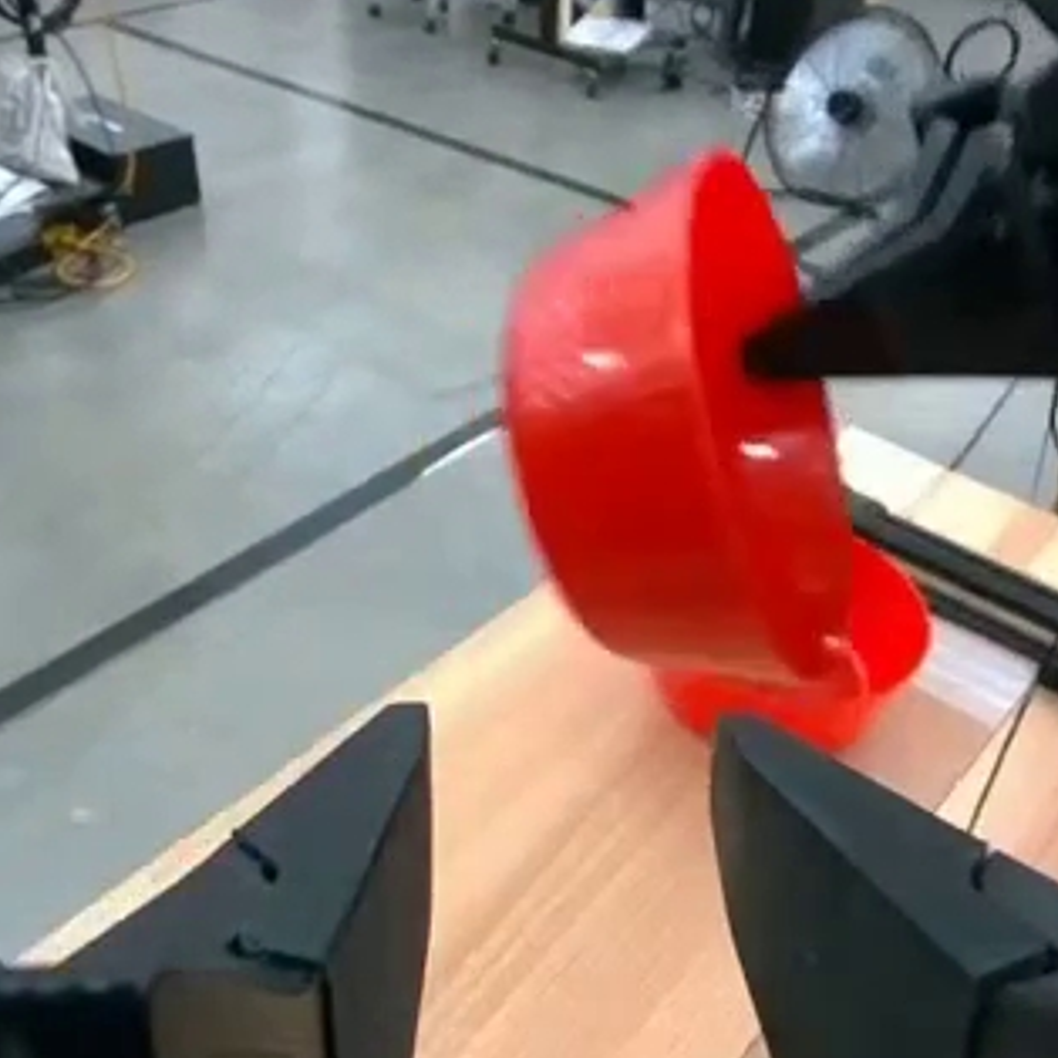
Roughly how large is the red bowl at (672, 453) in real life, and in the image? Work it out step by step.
True size ≈ 11.0 cm
Edges: (617, 214), (727, 673)
Size in pixels = sqrt((727 - 617)^2 + (673 - 214)^2) = 472 px
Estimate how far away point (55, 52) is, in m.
3.247
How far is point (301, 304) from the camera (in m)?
2.929
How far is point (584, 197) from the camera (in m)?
3.512
